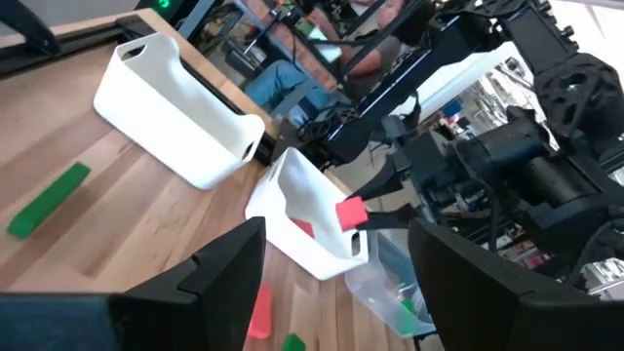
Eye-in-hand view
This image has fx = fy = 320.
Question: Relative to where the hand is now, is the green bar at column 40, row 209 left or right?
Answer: Left.

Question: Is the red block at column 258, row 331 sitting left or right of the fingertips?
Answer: Left.

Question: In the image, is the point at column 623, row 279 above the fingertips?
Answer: No.

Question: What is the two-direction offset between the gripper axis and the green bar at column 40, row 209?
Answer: Left by 9.2 inches / down by 2.2 inches.

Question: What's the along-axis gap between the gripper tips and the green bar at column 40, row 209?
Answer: 5.2 inches.

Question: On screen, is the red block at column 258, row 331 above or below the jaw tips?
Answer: Below.

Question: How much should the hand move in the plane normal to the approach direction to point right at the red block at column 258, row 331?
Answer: Left by 2.9 inches / down by 8.9 inches.

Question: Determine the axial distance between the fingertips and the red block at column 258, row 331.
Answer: 6.9 inches.

